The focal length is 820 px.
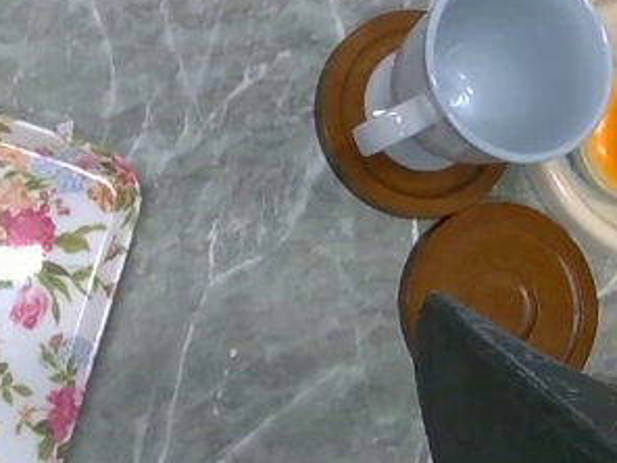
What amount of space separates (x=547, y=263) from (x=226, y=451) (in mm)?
194

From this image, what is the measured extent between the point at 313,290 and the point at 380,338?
1.69 inches

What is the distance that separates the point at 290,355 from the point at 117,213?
0.111 meters

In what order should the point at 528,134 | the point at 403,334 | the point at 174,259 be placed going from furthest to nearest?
the point at 403,334
the point at 174,259
the point at 528,134

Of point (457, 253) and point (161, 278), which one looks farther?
point (457, 253)

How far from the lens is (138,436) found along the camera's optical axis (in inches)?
15.06

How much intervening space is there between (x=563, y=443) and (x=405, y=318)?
1.110 feet

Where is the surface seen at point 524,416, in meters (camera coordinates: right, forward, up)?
(0.025, 0.098, -0.021)

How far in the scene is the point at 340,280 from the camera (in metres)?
0.420

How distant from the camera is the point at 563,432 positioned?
0.289 ft

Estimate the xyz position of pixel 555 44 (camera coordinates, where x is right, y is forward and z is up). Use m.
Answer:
(0.109, 0.372, 0.083)

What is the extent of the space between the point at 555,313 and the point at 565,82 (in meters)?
0.134

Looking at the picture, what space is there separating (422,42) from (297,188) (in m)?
0.111

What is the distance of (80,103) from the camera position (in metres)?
0.387

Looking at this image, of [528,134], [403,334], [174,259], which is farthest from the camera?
[403,334]

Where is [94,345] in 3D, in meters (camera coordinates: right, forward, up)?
(-0.097, 0.362, -0.051)

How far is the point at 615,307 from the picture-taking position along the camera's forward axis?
1.537 feet

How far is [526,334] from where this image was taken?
443mm

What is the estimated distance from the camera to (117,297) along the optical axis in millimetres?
385

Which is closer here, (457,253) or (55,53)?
(55,53)

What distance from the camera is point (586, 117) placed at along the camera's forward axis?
1.152 feet

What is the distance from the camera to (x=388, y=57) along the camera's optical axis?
42.6cm

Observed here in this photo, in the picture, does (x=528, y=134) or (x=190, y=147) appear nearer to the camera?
(x=528, y=134)
